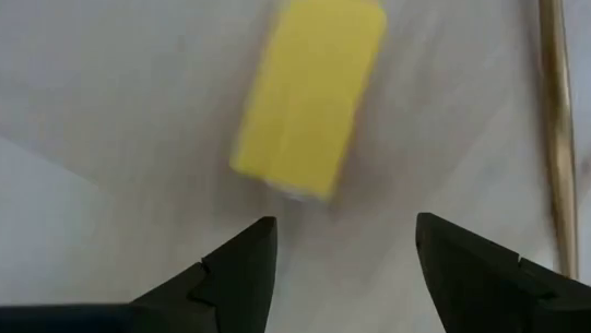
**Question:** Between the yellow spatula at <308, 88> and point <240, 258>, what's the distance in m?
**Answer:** Going straight from the yellow spatula at <308, 88> to point <240, 258> covers 0.050 meters.

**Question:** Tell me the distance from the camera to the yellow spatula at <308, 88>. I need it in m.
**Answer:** The yellow spatula at <308, 88> appears at a camera distance of 0.099 meters.

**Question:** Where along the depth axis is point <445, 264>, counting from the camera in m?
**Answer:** The distance between the lens and point <445, 264> is 0.085 meters.

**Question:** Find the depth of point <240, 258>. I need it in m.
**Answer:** Point <240, 258> has a depth from the camera of 0.077 meters.

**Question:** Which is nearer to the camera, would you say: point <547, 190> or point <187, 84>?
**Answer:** Of point <547, 190> and point <187, 84>, the shallower in depth is point <187, 84>.

